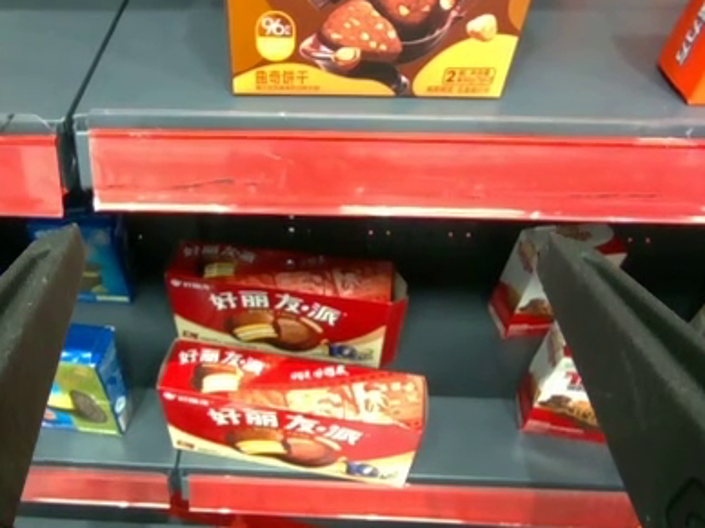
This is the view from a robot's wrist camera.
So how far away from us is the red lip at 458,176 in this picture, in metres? 0.295
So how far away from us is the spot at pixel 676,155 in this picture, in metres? 0.298
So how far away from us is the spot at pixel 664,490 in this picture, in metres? 0.092
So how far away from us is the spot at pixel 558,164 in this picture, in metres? 0.297
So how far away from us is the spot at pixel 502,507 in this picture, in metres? 0.571
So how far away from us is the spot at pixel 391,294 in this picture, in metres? 0.559
